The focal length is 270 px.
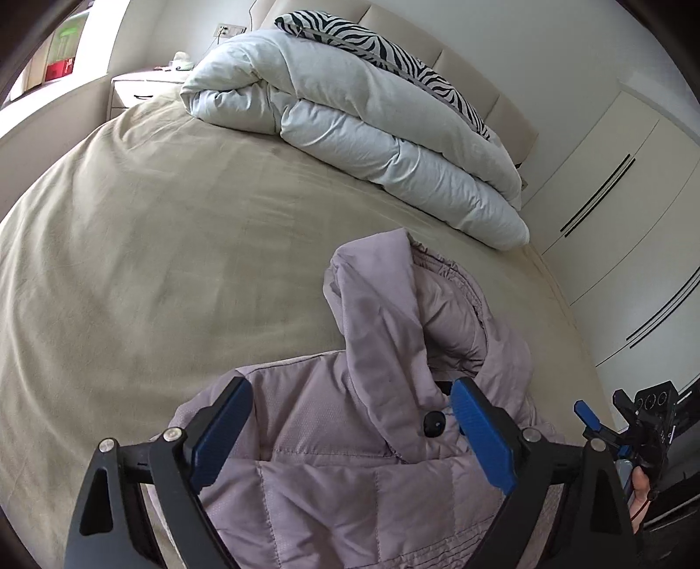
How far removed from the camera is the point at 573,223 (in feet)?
4.786

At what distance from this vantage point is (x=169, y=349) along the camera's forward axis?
0.178 m

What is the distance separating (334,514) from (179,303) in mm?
210

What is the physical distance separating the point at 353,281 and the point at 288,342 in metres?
0.082

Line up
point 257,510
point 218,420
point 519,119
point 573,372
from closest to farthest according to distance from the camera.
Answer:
point 218,420
point 257,510
point 573,372
point 519,119

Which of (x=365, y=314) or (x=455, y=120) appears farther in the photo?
(x=455, y=120)

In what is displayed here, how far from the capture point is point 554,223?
1.625 meters

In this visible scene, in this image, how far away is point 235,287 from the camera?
244 millimetres

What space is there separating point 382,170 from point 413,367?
0.460m

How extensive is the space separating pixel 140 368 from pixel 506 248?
2.824 feet

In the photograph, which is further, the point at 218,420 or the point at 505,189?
the point at 505,189

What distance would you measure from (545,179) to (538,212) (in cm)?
31.3

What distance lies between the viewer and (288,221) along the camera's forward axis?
0.340 m

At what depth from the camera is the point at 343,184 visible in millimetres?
486

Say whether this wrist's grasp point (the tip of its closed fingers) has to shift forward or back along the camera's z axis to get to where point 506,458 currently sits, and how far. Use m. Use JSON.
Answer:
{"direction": "back", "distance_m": 0.070}

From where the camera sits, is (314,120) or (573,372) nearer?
(314,120)

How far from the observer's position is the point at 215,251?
25.4 centimetres

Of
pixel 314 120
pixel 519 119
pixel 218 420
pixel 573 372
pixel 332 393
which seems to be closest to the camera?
pixel 218 420

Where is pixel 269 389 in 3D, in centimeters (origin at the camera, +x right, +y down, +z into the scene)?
(-5.9, 6.4, 18.3)

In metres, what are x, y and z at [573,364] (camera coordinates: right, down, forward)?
(0.685, 0.191, 0.595)

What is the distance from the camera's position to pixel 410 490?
6.54 inches

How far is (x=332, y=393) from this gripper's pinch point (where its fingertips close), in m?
0.079

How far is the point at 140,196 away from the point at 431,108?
22.09 inches

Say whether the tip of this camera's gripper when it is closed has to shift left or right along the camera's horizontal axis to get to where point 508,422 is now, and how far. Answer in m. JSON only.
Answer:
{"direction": "right", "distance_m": 0.056}

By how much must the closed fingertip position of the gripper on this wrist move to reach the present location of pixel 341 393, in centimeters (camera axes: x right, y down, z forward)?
(-0.7, 3.6, 7.2)

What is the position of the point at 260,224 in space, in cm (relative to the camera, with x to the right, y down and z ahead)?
(-11.2, -9.7, 31.0)

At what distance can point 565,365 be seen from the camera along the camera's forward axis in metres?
0.557
